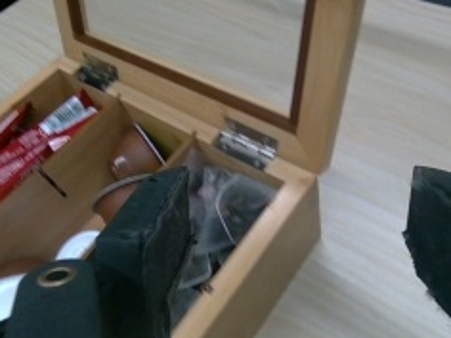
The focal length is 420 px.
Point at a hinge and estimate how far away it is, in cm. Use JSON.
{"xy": [241, 144], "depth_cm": 24.2}
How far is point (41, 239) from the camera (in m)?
0.273
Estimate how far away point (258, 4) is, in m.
0.448
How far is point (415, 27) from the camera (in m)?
0.392
